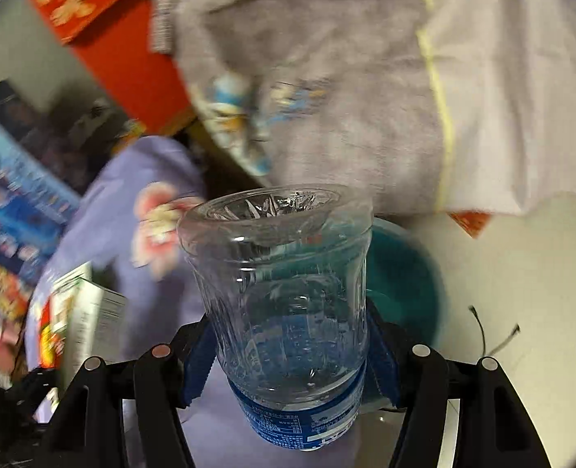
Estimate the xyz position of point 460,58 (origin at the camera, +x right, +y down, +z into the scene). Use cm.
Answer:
(23.9, -24.8, 22.2)

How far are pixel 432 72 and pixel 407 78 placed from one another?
4.0 cm

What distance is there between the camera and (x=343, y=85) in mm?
332

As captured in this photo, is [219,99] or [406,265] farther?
[219,99]

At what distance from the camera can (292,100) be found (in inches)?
15.51

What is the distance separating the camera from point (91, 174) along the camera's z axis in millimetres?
569

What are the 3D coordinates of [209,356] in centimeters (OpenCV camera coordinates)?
(-3.3, 5.1, 9.2)

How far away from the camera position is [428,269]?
0.827 ft

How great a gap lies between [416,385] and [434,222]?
76.4cm

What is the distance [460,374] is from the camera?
0.208 feet

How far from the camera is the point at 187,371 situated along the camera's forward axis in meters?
0.071

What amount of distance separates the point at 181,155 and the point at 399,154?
41.3 centimetres

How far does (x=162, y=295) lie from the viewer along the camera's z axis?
0.278 m

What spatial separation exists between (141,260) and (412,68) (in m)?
0.490

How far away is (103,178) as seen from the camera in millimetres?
457

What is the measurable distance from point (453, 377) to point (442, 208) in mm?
303

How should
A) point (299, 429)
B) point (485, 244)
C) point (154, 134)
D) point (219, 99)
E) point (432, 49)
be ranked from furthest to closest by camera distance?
point (485, 244) → point (154, 134) → point (219, 99) → point (432, 49) → point (299, 429)

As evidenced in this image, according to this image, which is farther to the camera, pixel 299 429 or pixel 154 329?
pixel 154 329

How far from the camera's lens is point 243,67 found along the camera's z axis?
1.308 ft

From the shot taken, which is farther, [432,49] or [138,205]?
[138,205]

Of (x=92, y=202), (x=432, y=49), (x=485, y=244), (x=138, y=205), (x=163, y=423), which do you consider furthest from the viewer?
(x=485, y=244)

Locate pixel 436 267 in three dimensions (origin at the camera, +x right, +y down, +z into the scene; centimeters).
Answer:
(16.2, 3.6, 23.8)

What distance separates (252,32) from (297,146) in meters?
0.263
